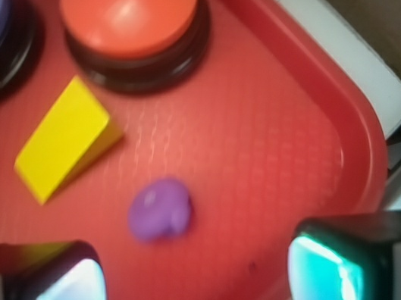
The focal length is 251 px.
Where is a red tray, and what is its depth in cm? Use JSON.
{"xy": [288, 133], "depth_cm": 15.0}
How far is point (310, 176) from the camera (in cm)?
14.6
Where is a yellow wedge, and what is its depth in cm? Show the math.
Pixel: (68, 150)
Opposite edges: (42, 120), (84, 169)
Apparent size = √((84 - 42)² + (169 - 120)²) = 65 px
Physical size ≈ 3.4 cm
Distance from the camera = focal length × physical size / apparent size = 251 × 3.4 / 65 = 13.1 cm
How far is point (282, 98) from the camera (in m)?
0.15
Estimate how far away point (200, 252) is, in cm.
13.8
